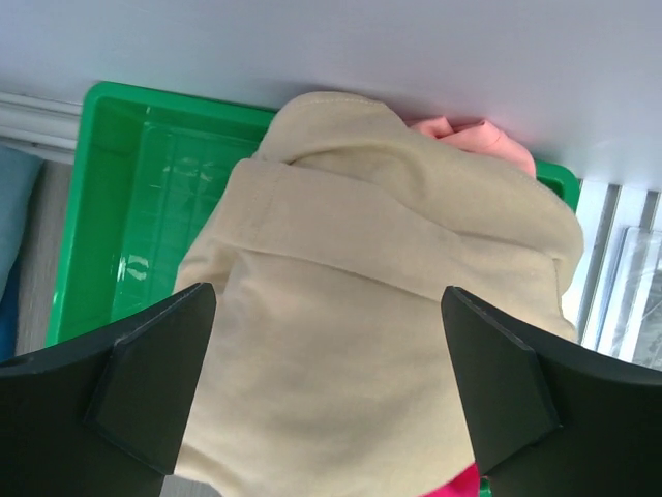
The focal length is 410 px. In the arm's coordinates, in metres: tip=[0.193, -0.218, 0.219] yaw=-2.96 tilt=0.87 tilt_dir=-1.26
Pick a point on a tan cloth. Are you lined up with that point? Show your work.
Tan cloth: at (336, 238)
Where the gripper would land if lowered straight down: (341, 284)
Offset right in the image ≈ -0.003 m
Offset up in the image ≈ 0.022 m
Image right, in the arm's axes = (cos(yaw), sin(yaw)) = (cos(-2.96), sin(-2.96)) = (-0.984, -0.181)
Image up, in the arm's axes = (-sin(yaw), cos(yaw)) = (0.181, -0.984)
Move = offset right * image right + offset up * image up = -0.003 * (-0.984, -0.181) + 0.022 * (0.181, -0.984) = (0.007, -0.021) m
New position = tip + move = (0.193, -0.218) + (0.007, -0.021) = (0.200, -0.239) m
Length of the move = sqrt(0.007^2 + (-0.021)^2) = 0.022 m
Lined up (within 0.02 m)? 0.022 >= 0.02, so no
